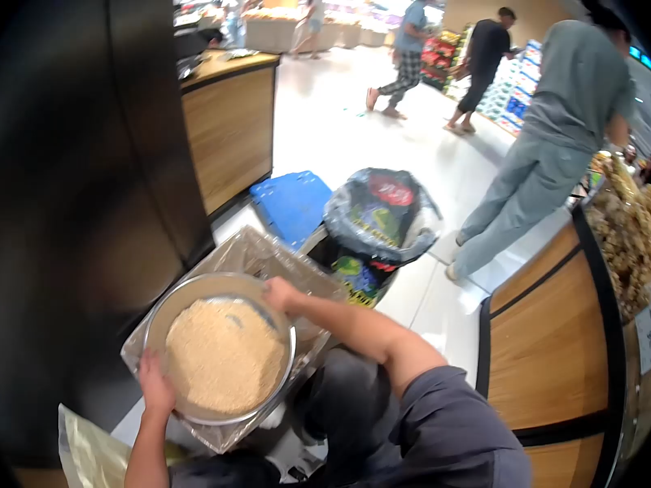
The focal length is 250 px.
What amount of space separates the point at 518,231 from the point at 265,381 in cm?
106.5

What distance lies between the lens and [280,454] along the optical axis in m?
0.599

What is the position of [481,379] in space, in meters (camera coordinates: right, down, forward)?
(0.715, 0.612, 0.843)

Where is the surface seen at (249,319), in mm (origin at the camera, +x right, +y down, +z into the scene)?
(-199, 198, 612)

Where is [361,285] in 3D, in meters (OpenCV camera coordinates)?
(0.089, 0.102, 0.607)

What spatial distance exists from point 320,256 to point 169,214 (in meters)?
0.419

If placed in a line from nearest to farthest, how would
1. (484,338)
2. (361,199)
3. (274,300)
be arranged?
(274,300) < (361,199) < (484,338)

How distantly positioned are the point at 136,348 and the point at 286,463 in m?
0.588

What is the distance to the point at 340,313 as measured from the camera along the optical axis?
410mm

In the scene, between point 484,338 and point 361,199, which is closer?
point 361,199

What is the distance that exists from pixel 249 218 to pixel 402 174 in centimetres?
81.0

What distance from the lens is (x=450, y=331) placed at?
3.229 feet

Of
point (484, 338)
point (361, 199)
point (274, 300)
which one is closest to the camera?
point (274, 300)

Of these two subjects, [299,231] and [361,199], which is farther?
[299,231]

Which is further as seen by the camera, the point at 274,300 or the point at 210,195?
the point at 210,195

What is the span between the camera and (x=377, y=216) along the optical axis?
0.723m

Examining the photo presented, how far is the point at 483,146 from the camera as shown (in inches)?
103.07

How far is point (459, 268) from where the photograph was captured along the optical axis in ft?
3.677

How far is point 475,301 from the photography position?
1072mm

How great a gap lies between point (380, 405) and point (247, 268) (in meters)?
0.542

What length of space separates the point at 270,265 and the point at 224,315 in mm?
200

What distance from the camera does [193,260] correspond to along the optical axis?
1.928 feet

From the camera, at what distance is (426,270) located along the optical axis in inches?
45.69
